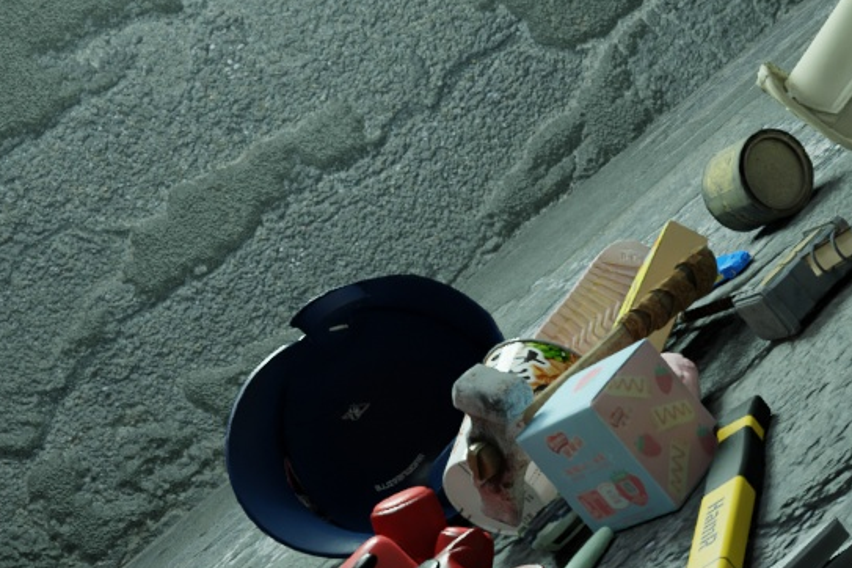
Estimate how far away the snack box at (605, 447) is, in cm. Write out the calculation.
Edge pixels: (542, 471), (677, 355)
Real size parallel to the image plane ≈ 12.2 cm
Size in the image = √((677 - 542)² + (471 - 355)²) = 178 px
Focal length ≈ 1440 px
Distance = focal length · real size / size in the image = 1440 · 12.2 / 178 = 98.7 cm
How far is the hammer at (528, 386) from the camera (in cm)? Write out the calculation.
Edge pixels: (707, 246), (488, 524)
Real size parallel to the image plane ≈ 27.3 cm
Size in the image = √((707 - 488)² + (524 - 246)²) = 354 px
Distance = focal length · real size / size in the image = 1440 · 27.3 / 354 = 111.1 cm
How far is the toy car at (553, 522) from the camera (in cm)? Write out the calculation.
Edge pixels: (520, 540), (567, 501)
Real size parallel to the image plane ≈ 4.4 cm
Size in the image = √((567 - 520)² + (540 - 501)²) = 61 px
Distance = focal length · real size / size in the image = 1440 · 4.4 / 61 = 103.9 cm
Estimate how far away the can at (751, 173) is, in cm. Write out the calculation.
Edge pixels: (701, 182), (814, 182)
Real size parallel to the image plane ≈ 11.2 cm
Size in the image = 814 - 701 = 113 px
Distance = focal length · real size / size in the image = 1440 · 11.2 / 113 = 142.7 cm
